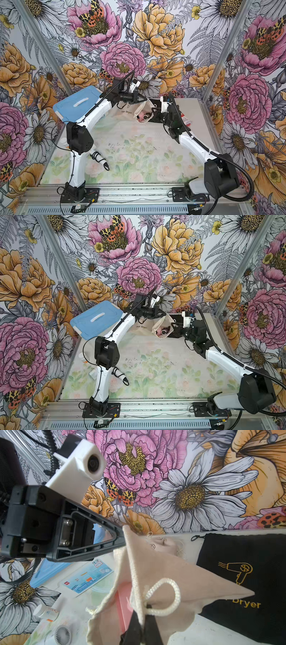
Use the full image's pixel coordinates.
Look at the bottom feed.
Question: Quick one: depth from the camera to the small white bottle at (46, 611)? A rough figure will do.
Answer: 0.47 meters

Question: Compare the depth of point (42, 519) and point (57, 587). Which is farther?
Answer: point (57, 587)

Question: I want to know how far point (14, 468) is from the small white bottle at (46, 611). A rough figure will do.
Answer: 0.53 meters

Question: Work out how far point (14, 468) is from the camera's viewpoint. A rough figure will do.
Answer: 0.15 meters

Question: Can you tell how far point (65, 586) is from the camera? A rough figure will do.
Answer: 0.47 meters

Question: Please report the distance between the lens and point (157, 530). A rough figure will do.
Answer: 0.59 meters

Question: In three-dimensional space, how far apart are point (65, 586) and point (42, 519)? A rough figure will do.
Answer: 0.46 meters

